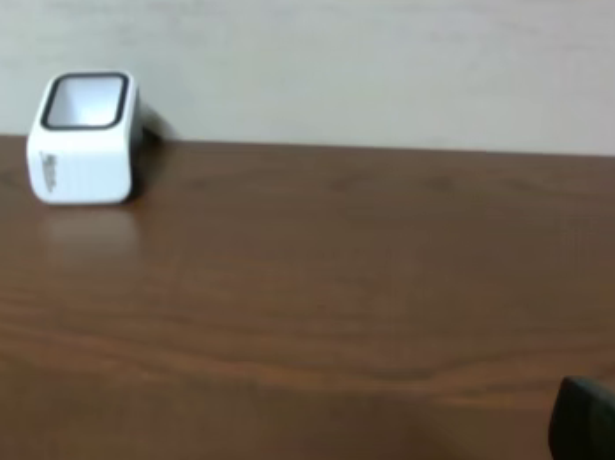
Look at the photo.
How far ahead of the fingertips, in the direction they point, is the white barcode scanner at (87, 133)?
395 millimetres
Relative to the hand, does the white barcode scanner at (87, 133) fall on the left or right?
left
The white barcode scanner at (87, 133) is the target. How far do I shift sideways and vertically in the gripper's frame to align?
left by 144 millimetres; down by 58 millimetres
